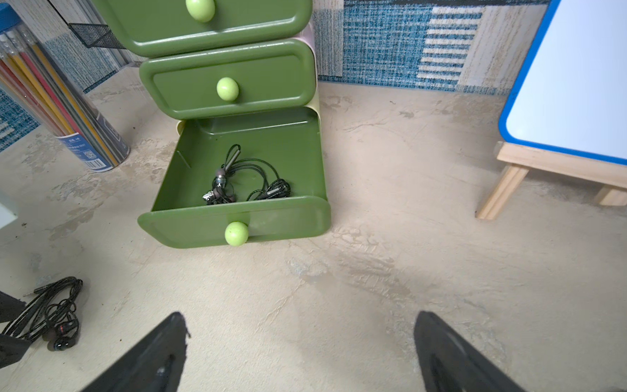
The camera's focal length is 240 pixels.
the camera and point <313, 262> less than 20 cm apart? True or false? false
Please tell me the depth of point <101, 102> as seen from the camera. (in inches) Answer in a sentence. The camera sees point <101, 102> at a depth of 20.8 in.
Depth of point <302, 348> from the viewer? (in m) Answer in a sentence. From where the picture was taken, point <302, 348> is about 0.221 m away.
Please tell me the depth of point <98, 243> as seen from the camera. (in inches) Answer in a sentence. The distance from the camera to point <98, 243> is 12.0 in.
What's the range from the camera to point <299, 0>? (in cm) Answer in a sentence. From where the picture was taken, point <299, 0> is about 21.7 cm away.
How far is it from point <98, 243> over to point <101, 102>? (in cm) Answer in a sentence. The actual distance between point <98, 243> and point <101, 102> is close to 40.5 cm.
